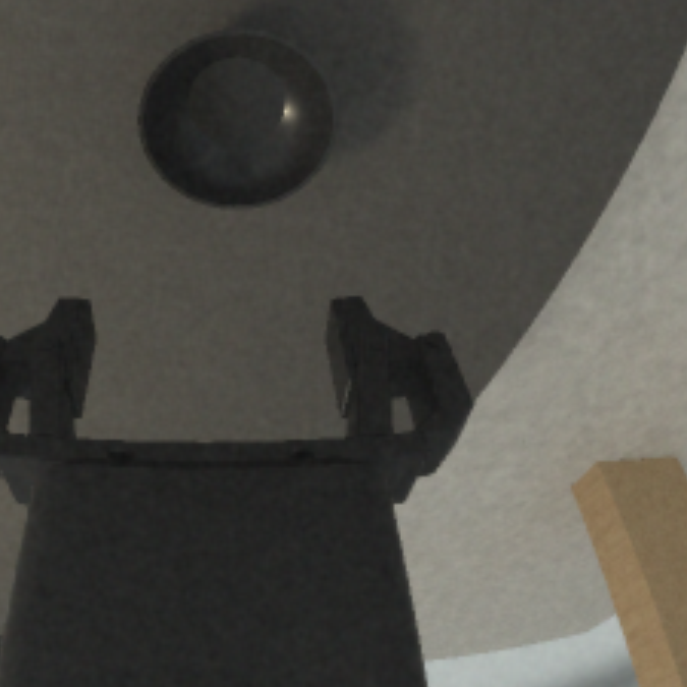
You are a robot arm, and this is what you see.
(1) how about the surface at (612, 245), is it farther than 400 centimetres from the camera
(Y/N)
Solution: N
(2) Please compare the surface at (502, 297) and the surface at (606, 141) and say which is nearer to the camera. Answer in a sentence.
Solution: I'd say the surface at (606, 141).
(3) distance camera the bowl at (239, 120)
Answer in a sentence.
Solution: I'd say 32.6 centimetres.
(4) So how far away from us is the surface at (386, 120) in this picture? Tell me briefly.
Solution: Close to 34.8 centimetres.
(5) The surface at (389, 337) and the surface at (74, 196): which one is nearer to the camera? Tell me briefly.
Solution: The surface at (389, 337), it seems.
(6) Measure the surface at (154, 303) to the bowl at (239, 120), straight line. Tell me briefly.
Solution: Estimated: 15.8 centimetres.
(7) How far does the surface at (154, 303) lie from the point of view of this shot? Answer in a sentence.
Solution: I'd say 42.2 centimetres.
